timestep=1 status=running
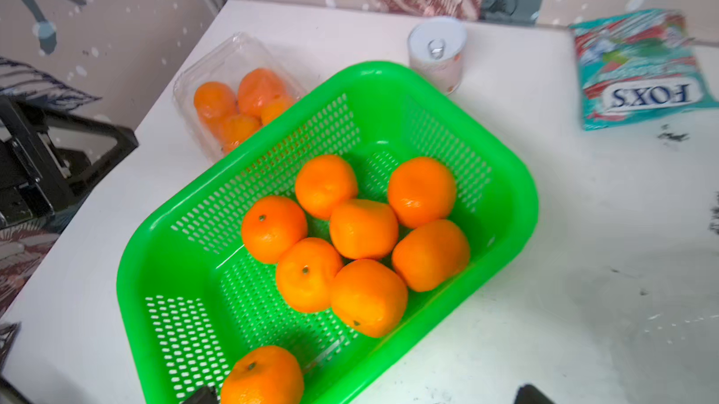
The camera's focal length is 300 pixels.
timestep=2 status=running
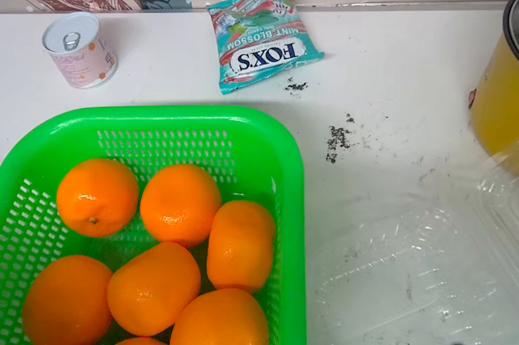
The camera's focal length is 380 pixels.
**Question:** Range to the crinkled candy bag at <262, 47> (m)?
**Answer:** Close to 0.491 metres.

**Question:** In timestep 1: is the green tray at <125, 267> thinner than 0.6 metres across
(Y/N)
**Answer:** Y

